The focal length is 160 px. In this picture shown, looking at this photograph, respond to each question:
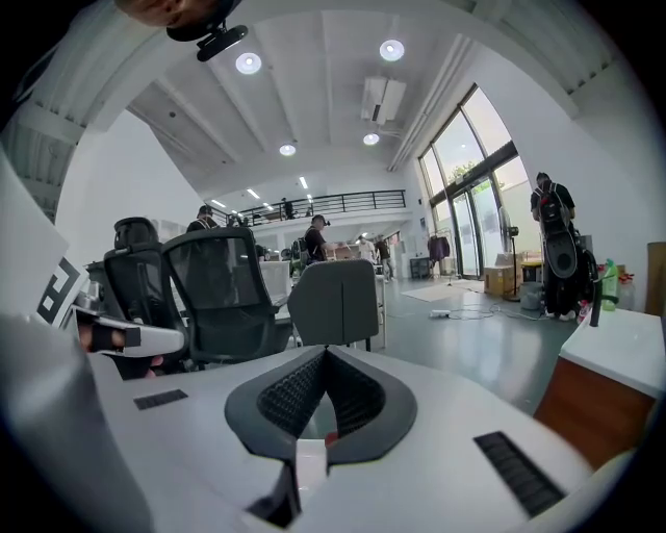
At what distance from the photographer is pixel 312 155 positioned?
4.79 m

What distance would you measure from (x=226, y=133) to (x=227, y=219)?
3.00m

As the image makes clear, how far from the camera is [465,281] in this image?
3119 mm

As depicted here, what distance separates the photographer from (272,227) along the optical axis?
5.27 meters

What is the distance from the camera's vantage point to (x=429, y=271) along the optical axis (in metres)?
4.34

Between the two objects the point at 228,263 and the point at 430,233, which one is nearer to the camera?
the point at 228,263

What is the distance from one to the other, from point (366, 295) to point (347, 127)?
5.51 metres

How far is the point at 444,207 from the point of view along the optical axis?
3807 mm

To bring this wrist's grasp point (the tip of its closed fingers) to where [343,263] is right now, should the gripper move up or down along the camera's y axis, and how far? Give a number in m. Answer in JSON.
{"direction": "up", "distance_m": 0.065}

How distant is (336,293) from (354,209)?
202.36 inches

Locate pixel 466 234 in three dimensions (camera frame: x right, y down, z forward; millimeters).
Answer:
(3459, -815, 3228)

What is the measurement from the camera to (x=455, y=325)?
1.37 meters

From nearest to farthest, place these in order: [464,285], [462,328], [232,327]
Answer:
1. [232,327]
2. [462,328]
3. [464,285]

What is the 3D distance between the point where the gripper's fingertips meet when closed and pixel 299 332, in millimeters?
615

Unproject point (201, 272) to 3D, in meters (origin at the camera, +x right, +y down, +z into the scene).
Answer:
(-0.526, 0.022, 0.540)

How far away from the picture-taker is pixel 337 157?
16.033ft

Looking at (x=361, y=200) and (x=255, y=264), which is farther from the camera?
(x=361, y=200)

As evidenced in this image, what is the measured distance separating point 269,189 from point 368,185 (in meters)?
3.61

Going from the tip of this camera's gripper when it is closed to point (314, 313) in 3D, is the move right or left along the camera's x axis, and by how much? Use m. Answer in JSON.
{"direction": "left", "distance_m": 0.057}

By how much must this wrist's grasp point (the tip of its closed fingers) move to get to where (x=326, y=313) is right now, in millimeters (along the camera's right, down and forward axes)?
(-10, 144, 538)

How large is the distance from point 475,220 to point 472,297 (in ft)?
7.02

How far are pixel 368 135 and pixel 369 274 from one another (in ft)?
16.93

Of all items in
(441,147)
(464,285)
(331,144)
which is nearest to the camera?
(464,285)

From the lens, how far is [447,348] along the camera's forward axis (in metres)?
1.04

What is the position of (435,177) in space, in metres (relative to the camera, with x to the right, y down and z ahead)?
(3.189, -2.711, 3.887)

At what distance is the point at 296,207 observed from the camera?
5.40m

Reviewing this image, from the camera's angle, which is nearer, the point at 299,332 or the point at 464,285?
the point at 299,332
